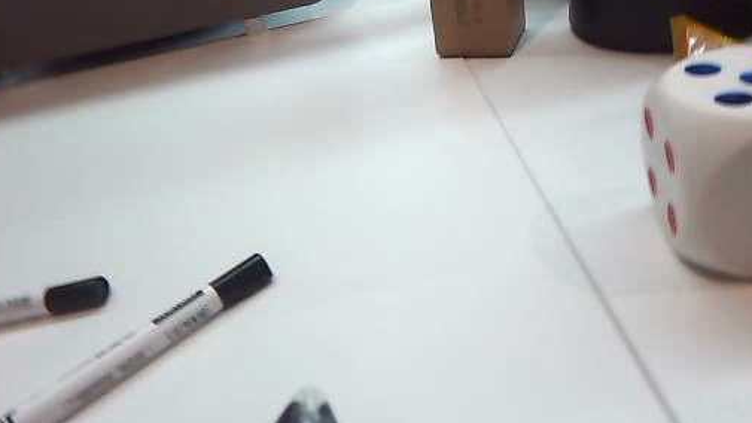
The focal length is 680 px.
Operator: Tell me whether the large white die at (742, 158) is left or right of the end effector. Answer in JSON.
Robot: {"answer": "right"}
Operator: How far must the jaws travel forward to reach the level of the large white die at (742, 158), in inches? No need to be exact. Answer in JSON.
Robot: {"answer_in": 7}
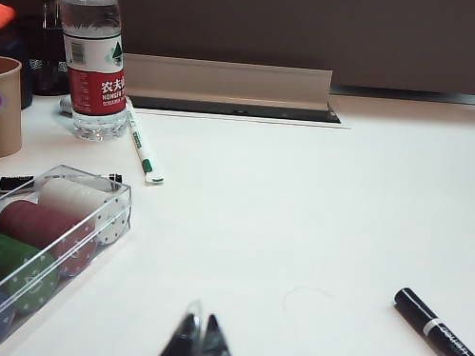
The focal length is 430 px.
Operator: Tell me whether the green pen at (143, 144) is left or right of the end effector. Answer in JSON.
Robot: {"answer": "left"}
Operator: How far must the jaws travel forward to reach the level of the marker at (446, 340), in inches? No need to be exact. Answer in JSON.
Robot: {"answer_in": 5}
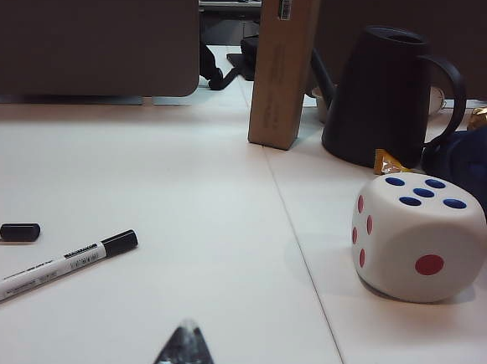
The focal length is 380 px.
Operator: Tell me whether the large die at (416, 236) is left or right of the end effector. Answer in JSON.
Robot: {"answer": "right"}
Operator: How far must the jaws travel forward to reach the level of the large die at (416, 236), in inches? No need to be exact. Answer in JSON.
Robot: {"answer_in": 6}
